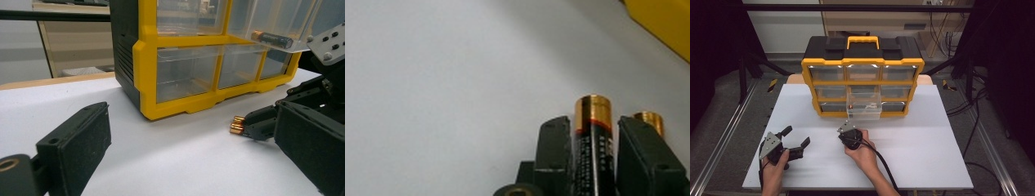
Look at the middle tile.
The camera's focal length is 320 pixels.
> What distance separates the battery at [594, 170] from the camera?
8.5 centimetres.
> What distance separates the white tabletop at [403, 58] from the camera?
14.0 centimetres.
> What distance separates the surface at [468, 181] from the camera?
11.0 centimetres.
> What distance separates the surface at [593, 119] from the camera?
9.4 centimetres.
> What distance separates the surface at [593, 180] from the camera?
8.4 centimetres.
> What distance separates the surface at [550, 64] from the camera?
14.3 centimetres.
